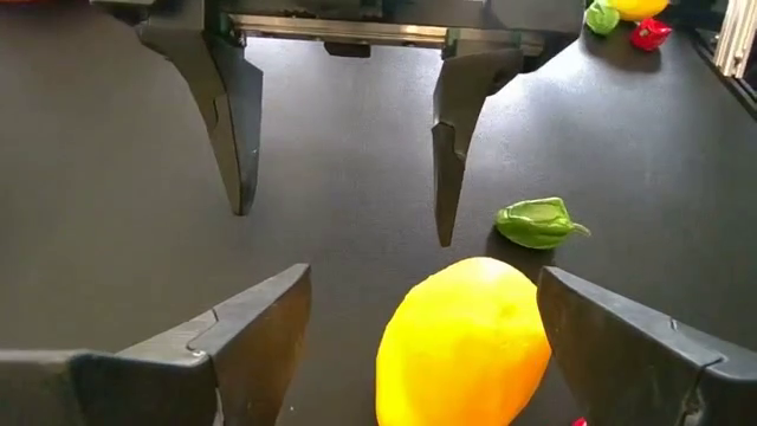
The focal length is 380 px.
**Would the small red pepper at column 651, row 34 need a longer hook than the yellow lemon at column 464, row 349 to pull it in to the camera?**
yes

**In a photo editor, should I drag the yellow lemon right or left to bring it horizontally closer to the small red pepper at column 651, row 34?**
right

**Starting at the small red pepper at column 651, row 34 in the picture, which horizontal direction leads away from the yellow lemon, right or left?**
right

